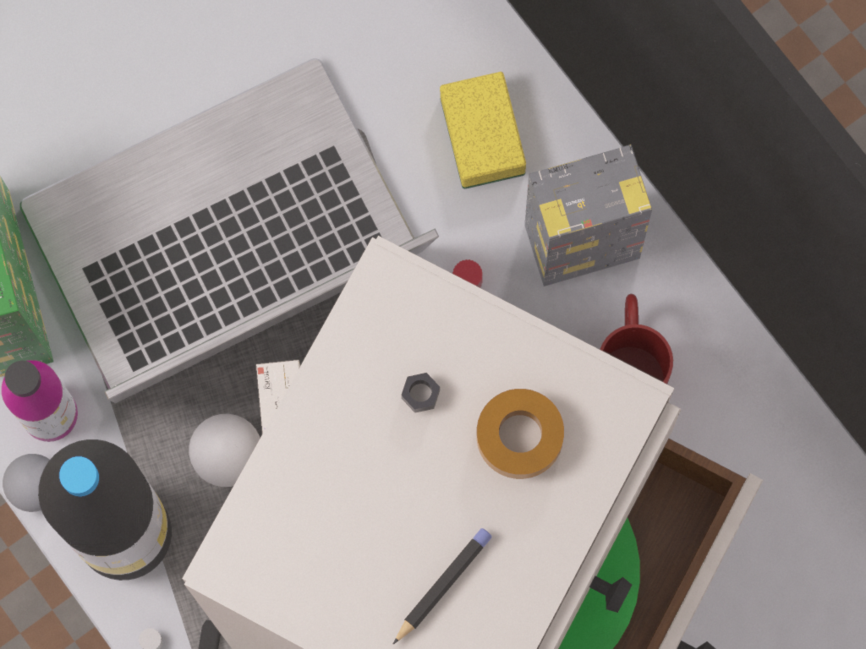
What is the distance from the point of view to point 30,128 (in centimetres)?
262.9

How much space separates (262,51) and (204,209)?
0.169 metres

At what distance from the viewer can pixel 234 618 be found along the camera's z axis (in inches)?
82.55

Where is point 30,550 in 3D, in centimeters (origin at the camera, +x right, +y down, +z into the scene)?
(-50.5, 28.4, 346.9)

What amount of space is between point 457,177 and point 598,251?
0.176 metres

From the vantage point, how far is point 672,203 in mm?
3089

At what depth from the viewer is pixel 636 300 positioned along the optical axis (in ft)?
8.246

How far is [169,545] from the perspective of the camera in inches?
99.75

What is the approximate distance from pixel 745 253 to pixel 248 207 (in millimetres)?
618

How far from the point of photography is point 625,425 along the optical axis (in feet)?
6.767

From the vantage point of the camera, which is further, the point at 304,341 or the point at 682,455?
the point at 304,341

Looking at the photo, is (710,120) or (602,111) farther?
(602,111)

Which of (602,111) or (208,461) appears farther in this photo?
(602,111)

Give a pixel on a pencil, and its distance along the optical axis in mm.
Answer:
(444, 583), 2027 mm

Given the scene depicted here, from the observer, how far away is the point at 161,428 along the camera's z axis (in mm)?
2560

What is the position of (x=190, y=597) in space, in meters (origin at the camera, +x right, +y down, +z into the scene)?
(-0.221, 0.249, 2.524)

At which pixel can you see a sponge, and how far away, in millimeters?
[483,130], 2585 millimeters

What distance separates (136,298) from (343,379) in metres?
0.547

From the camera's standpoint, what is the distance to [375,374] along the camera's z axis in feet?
6.802
